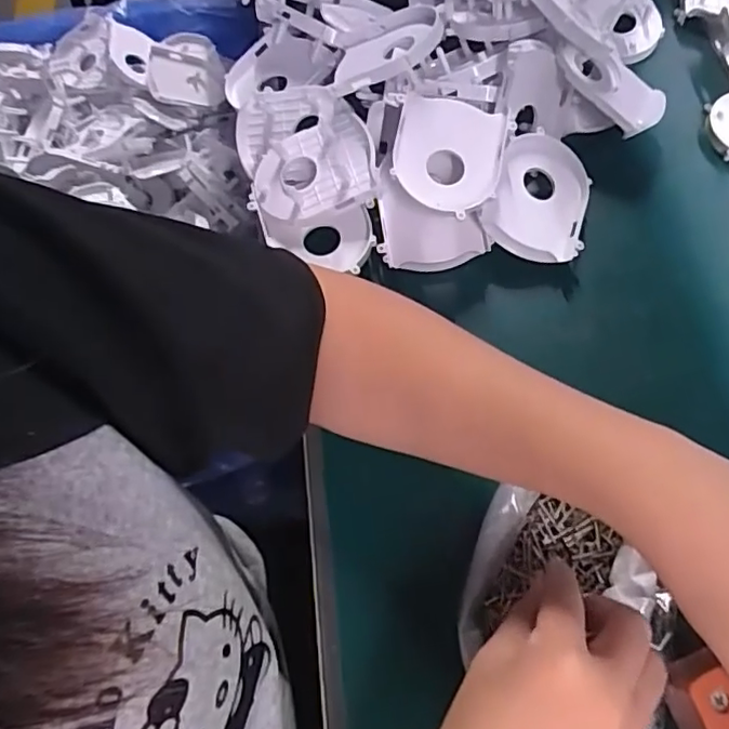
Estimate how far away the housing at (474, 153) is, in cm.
38.1
